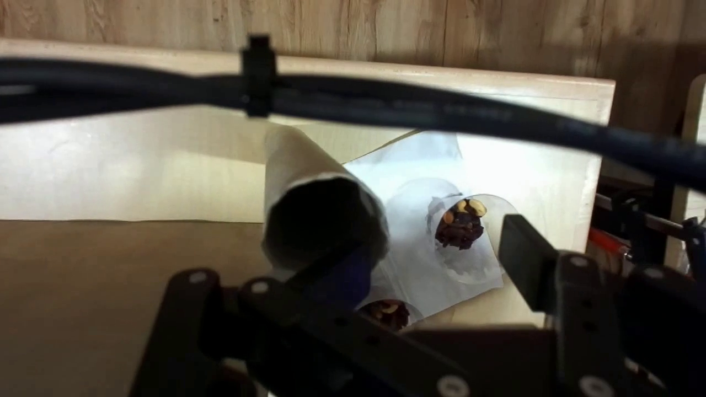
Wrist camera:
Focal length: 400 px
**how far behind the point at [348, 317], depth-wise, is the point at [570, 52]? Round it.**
116 centimeters.

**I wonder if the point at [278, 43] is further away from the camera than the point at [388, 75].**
Yep.

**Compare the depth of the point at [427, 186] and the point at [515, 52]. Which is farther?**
The point at [515, 52].

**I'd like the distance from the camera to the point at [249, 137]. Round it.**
39 centimeters.

